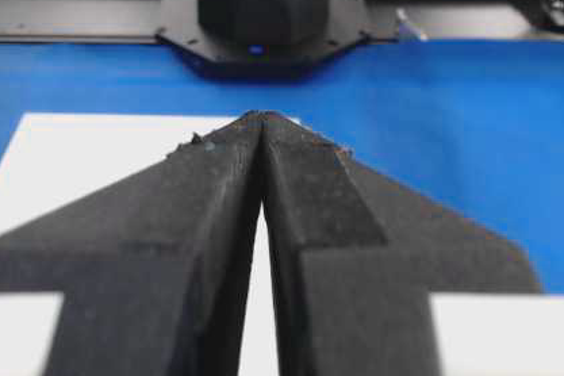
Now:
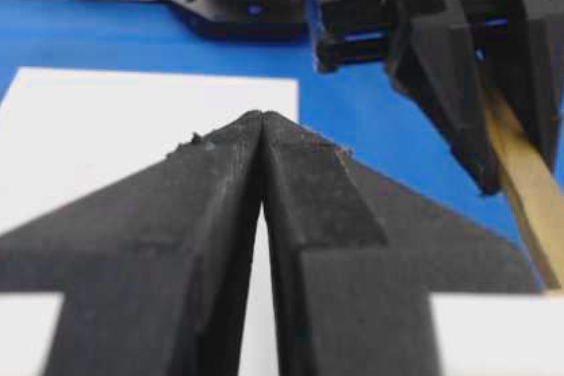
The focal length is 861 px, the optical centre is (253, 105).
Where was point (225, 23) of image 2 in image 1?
[226, 64]
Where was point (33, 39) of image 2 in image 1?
[37, 85]
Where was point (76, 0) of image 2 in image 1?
[79, 44]
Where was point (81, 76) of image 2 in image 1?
[86, 120]
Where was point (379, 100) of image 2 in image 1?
[380, 137]
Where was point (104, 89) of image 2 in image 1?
[108, 133]
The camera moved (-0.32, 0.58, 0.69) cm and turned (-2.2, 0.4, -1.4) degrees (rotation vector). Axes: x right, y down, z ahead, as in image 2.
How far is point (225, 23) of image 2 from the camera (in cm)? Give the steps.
Match in image 1: (226, 64)
Lens distortion: small
With the camera's turn undone = (226, 64) rotated by (2.2, -0.4, 1.4) degrees = (221, 30)
Disparity in y = 30 - 23 = 7 px, too small to triangulate
Estimated depth ≈ 73.9 cm
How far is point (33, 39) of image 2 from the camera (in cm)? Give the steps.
Match in image 1: (37, 85)
Lens distortion: small
With the camera's turn undone = (37, 85) rotated by (2.2, -0.4, 1.4) degrees = (31, 46)
Disparity in y = 46 - 39 = 7 px, too small to triangulate
Estimated depth ≈ 72.3 cm
